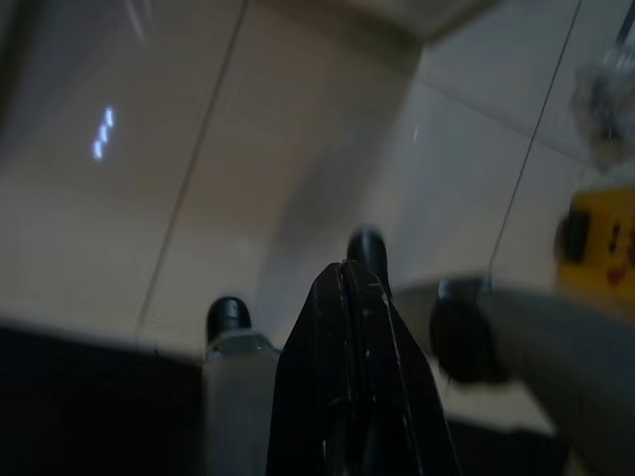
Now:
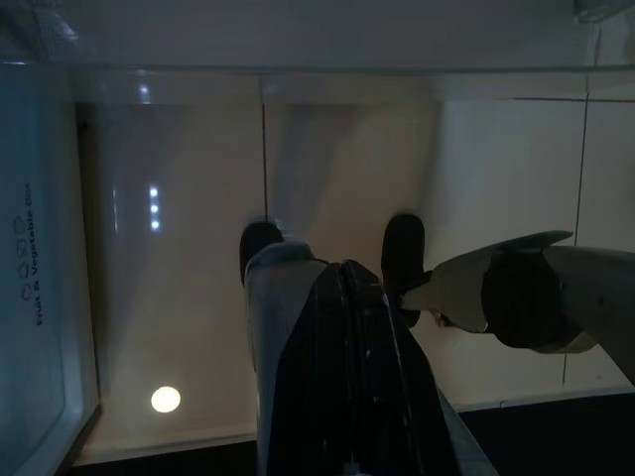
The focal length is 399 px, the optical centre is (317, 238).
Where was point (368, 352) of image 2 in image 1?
on the gripper
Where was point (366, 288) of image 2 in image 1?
on the gripper
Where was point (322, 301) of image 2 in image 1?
on the gripper
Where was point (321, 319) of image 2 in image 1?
on the gripper
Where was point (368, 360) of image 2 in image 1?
on the gripper
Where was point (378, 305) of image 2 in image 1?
on the gripper
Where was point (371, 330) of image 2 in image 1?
on the gripper
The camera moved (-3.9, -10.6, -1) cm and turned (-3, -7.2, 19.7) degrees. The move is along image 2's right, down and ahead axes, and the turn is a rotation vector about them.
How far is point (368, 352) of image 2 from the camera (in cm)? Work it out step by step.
Same point in image 1: it moves with the camera, so can't triangulate
Depth ≈ 7.2 cm
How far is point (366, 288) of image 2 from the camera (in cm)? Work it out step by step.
Same point in image 1: it moves with the camera, so can't triangulate
Depth ≈ 8.5 cm
